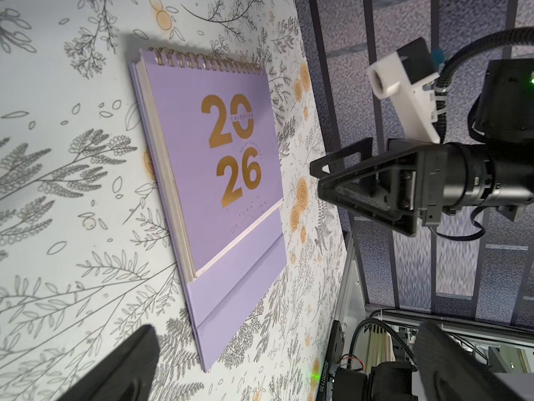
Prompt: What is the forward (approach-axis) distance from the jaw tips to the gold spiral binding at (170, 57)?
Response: 0.140 metres

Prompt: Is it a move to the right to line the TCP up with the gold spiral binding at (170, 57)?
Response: no

